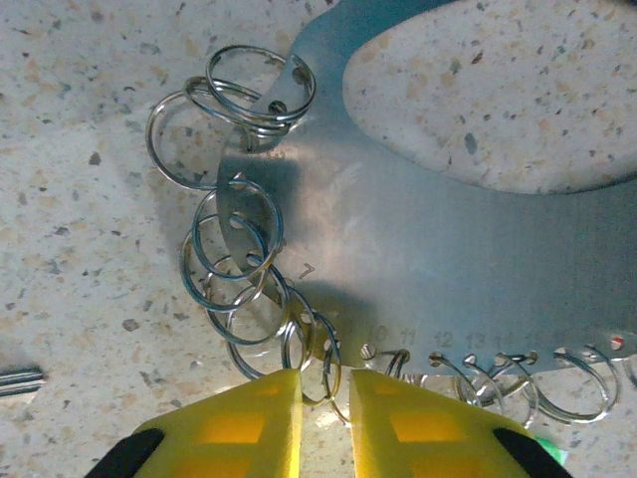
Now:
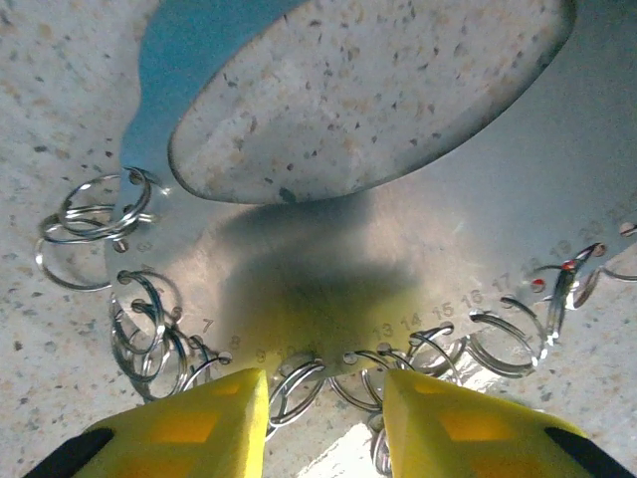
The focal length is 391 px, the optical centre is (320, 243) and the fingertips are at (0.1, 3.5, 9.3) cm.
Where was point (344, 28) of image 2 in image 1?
[594, 17]
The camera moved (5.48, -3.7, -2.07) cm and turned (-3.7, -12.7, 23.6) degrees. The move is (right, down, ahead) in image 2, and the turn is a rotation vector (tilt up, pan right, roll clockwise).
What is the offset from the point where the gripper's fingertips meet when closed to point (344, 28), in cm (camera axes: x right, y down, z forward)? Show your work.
Match in image 1: (594, 17)
Lens distortion: small
Corrected for the turn = (594, 17) rotated by (3.7, 12.7, -23.6) degrees = (608, -198)
Parallax in x = 608 - 344 = 264 px
Pixels from centre = 608 - 320 = 288 px
Depth = (focal length * move right - pixels from centre * move ahead) / parallax = (391 * 5.48 - 288 * (-2.07)) / 264 = (2142.68 - (-596.16)) / 264 = 2738.84 / 264 = 10.4 cm
Right of the camera = (x - centre x) * depth / focal length = (344 - 320) * 10.4 / 391 = 0.6 cm
Down from the camera = (y - centre y) * depth / focal length = (28 - 243) * 10.4 / 391 = -5.7 cm
From the fingertips = (right, down, depth) - fingertips = (0.6, -5.7, 10.4) - (0.1, 3.5, 9.3) = (0.5, -9.2, 1.1) cm
Would closing now pinch that exact spot? no
